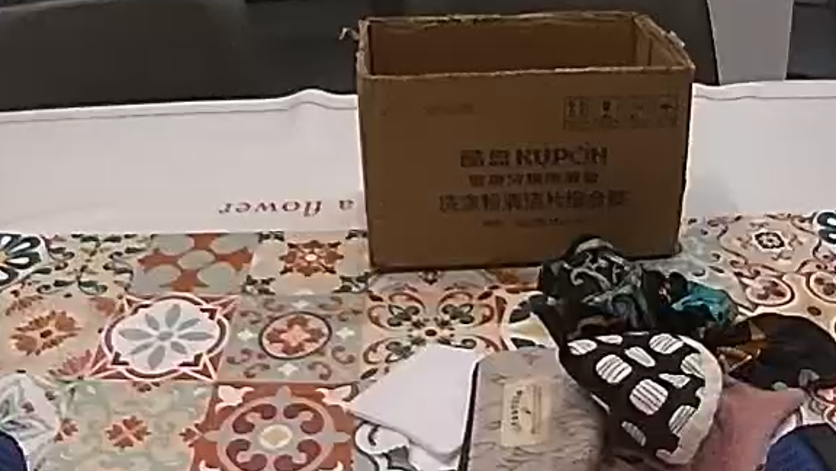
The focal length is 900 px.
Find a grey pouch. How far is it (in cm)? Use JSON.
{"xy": [537, 438], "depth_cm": 47.3}
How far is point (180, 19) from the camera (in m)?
1.038
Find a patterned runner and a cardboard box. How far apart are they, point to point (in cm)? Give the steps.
Patterned runner: at (142, 359), depth ≈ 58.5 cm
Cardboard box: at (514, 137), depth ≈ 61.4 cm
Difference in the image plane ≈ 29.7 cm
Depth difference = 61.4 - 58.5 = 2.9 cm
Distance = sqrt(difference in the image plane^2 + depth difference^2) = sqrt(29.7^2 + 2.9^2) = 29.8 cm
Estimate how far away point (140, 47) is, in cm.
104.0
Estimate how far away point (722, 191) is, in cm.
75.8
